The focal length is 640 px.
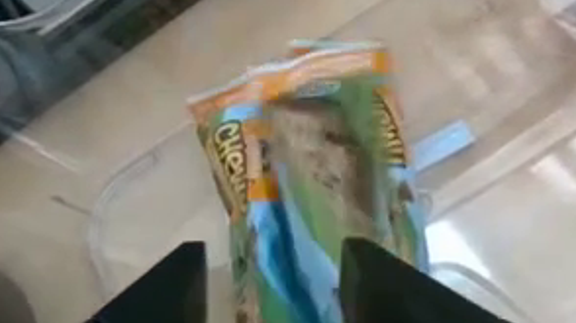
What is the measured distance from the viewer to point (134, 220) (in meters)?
0.245

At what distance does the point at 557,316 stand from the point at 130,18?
193 millimetres

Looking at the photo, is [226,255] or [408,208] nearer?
[408,208]

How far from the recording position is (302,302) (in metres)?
0.198

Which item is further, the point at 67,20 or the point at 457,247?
the point at 67,20

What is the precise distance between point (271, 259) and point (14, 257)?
0.120 meters

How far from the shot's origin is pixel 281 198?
208 mm

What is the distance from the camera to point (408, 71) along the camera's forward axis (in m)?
0.239

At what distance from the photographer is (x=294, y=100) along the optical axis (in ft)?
0.721

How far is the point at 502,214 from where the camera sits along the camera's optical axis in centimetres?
21.5

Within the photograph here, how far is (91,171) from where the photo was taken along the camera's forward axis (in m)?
0.256

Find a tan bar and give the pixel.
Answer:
(304,226)

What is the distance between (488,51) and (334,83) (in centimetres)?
6.0

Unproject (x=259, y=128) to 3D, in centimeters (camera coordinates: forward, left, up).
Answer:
(22.0, 1.0, 1.1)

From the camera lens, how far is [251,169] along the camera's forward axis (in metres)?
0.215

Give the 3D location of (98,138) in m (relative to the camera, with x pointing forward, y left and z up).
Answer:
(0.260, 0.080, 0.010)

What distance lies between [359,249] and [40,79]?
0.203 metres

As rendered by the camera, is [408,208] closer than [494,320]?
No
